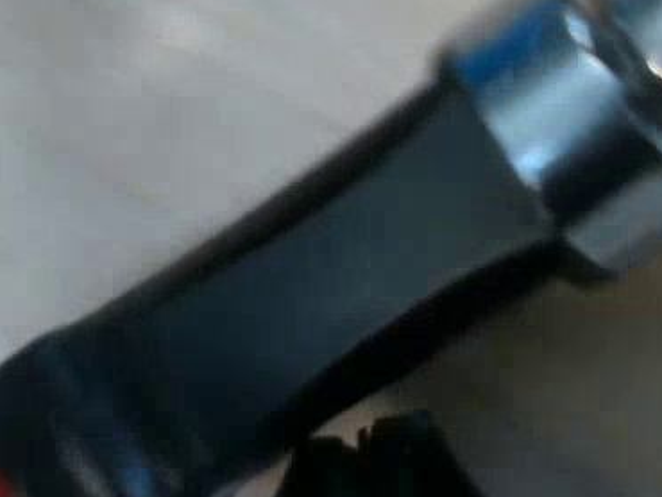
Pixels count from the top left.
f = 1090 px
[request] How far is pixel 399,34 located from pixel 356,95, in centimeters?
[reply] 0.8 cm.
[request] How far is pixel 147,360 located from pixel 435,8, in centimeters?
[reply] 4.6 cm.
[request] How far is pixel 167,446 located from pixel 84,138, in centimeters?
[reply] 4.8 cm.
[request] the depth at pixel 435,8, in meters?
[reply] 0.112 m.
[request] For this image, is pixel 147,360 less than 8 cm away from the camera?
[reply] Nope.
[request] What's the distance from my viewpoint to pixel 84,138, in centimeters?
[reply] 13.8 cm.
